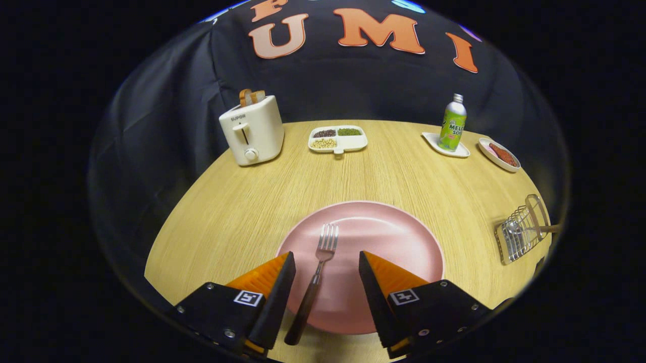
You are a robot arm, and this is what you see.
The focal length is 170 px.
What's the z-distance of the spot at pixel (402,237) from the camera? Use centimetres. 20.9
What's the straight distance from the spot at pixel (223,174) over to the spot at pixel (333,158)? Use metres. 0.308
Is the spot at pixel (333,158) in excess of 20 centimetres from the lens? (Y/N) Y
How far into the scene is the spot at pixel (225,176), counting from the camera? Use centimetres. 38.6
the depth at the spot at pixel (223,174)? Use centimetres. 39.5
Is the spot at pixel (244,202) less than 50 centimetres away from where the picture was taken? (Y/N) Y
